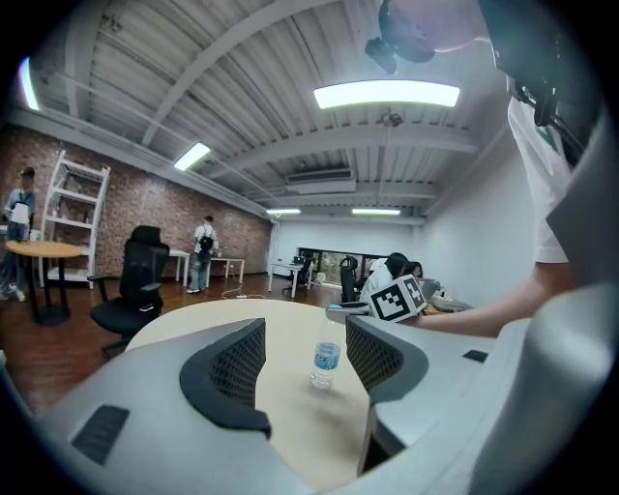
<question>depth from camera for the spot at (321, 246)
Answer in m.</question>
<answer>roughly 5.49 m</answer>
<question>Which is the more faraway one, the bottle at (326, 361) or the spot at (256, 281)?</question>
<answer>the spot at (256, 281)</answer>
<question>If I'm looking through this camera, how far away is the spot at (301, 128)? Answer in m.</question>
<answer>roughly 1.92 m</answer>
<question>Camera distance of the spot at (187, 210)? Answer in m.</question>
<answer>roughly 3.09 m</answer>
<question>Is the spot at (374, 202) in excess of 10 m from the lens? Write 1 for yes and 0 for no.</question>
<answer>0</answer>
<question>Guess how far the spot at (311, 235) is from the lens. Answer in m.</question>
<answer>roughly 5.66 m</answer>
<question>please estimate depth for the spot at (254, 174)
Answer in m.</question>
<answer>roughly 3.52 m</answer>
